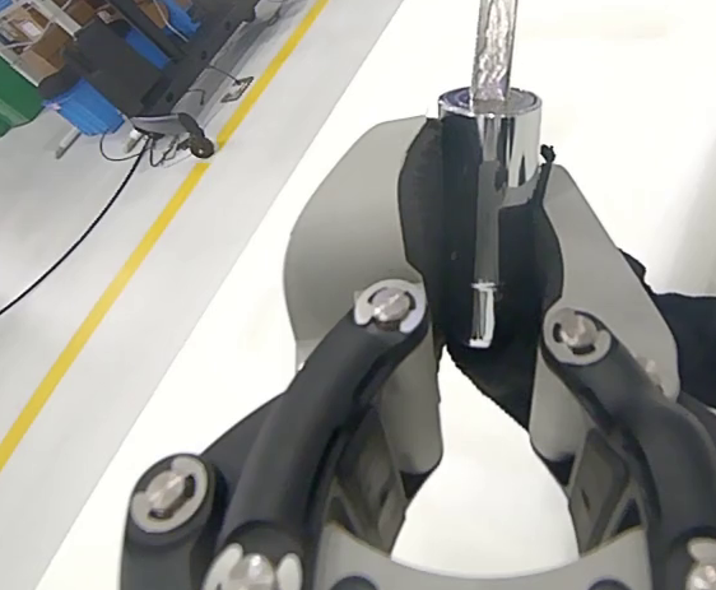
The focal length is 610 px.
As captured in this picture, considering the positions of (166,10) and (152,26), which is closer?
(152,26)

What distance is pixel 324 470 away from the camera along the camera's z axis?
82mm

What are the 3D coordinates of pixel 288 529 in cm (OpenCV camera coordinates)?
(-0.7, 2.6, 7.6)

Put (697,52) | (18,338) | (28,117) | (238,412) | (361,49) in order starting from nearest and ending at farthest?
(697,52) → (238,412) → (361,49) → (18,338) → (28,117)

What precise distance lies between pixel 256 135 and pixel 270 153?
158 mm

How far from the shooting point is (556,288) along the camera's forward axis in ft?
0.334

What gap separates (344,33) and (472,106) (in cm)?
209.8

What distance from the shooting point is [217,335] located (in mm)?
404

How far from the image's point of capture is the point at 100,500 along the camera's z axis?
15.26 inches

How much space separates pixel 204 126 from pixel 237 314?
1.993 m

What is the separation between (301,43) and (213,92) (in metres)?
0.423

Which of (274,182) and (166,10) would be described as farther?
(166,10)

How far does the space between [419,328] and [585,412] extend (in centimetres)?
2.6

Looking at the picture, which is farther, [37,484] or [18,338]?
[18,338]

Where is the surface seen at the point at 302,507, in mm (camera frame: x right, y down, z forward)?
(-6, 24, 78)

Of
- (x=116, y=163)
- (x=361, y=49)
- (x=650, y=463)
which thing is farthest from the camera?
(x=116, y=163)

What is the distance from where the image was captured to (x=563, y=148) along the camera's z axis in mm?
265

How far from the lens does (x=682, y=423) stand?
0.074 meters

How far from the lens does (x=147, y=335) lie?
1.664 metres

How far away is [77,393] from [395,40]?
1501 mm

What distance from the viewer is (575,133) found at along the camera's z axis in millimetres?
265

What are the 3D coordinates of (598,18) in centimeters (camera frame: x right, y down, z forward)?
(12.9, -15.0, 29.8)

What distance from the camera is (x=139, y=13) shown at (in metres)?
2.209
